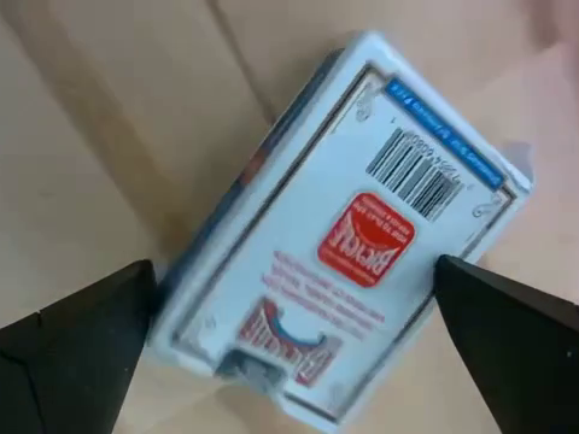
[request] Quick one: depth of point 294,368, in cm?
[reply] 10.9 centimeters
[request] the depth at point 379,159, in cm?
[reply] 9.6 centimeters
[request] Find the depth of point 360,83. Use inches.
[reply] 3.6 inches
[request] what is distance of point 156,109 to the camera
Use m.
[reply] 0.101 meters
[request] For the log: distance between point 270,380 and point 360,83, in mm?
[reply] 81 millimeters
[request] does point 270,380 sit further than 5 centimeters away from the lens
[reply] yep
